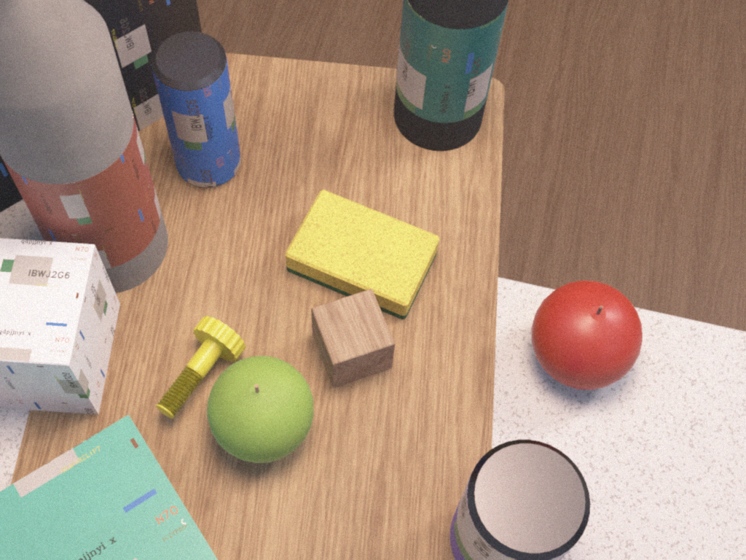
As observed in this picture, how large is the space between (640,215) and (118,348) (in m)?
1.086

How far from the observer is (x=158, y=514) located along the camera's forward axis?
67.5cm

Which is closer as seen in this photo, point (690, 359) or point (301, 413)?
point (301, 413)

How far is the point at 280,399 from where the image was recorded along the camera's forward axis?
0.671 m

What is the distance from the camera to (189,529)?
2.202 ft

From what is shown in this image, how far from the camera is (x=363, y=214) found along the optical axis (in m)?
0.782

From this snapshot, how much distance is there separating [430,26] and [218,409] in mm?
305

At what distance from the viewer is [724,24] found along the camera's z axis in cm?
182.4

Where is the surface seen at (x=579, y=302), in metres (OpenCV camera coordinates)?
(0.144, 0.016, 0.706)

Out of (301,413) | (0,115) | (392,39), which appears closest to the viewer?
(0,115)

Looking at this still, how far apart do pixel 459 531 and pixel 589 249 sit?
101.7 cm

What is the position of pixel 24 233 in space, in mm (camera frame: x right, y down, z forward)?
(-274, -36, 796)

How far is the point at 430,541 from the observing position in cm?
69.6

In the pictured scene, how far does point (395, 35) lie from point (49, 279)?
4.001ft

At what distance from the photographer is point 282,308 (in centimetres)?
77.4

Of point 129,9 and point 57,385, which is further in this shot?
point 129,9

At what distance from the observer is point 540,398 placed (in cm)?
74.8
